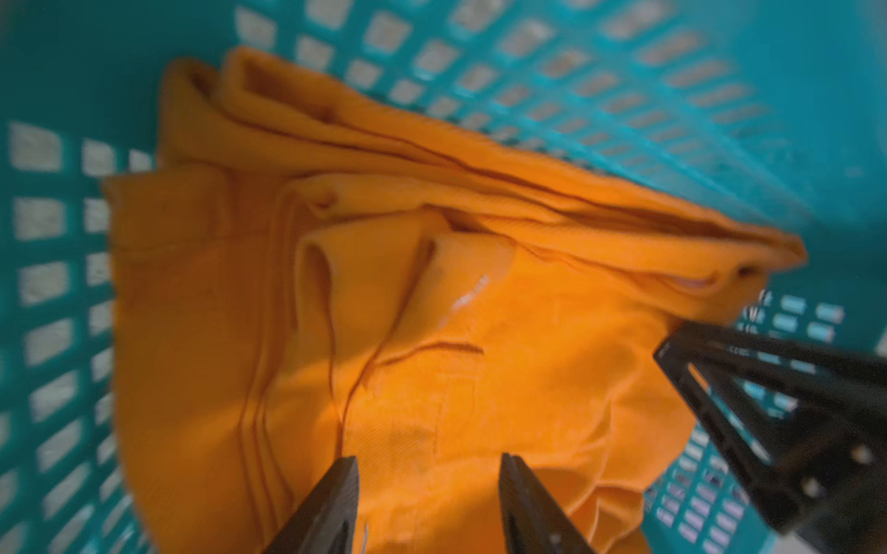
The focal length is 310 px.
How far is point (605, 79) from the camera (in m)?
0.071
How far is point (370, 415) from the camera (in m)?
0.122
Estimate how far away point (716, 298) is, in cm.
17.7
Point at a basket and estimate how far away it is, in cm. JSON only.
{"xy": [666, 93], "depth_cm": 7.2}
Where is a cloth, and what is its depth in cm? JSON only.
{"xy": [395, 293], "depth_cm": 11.2}
